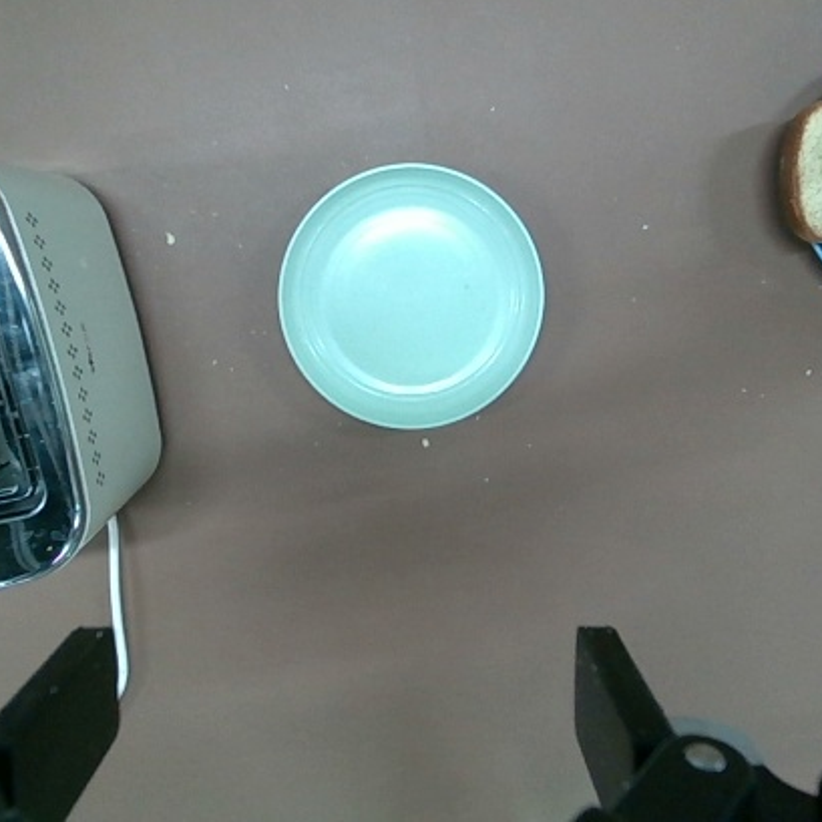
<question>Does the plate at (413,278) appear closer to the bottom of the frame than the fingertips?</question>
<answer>No.</answer>
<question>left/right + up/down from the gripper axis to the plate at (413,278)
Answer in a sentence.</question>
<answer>Move the gripper 0.021 m right and 0.077 m up.</answer>
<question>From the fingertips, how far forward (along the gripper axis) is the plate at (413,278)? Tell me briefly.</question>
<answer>The plate at (413,278): 0.442 m.</answer>
